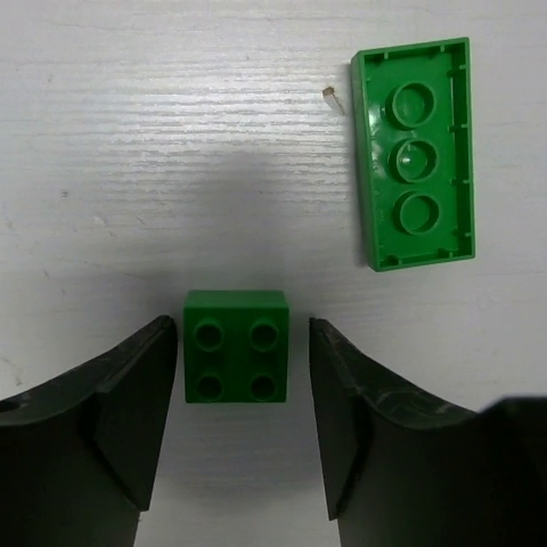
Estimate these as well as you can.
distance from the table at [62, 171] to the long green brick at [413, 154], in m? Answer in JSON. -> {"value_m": 0.108}
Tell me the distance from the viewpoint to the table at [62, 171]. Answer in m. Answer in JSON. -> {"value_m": 0.139}
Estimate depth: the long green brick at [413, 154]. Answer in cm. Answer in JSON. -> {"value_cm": 13.6}
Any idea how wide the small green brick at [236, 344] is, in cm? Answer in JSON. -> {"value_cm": 3.1}
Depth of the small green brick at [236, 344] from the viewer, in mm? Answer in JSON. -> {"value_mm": 133}
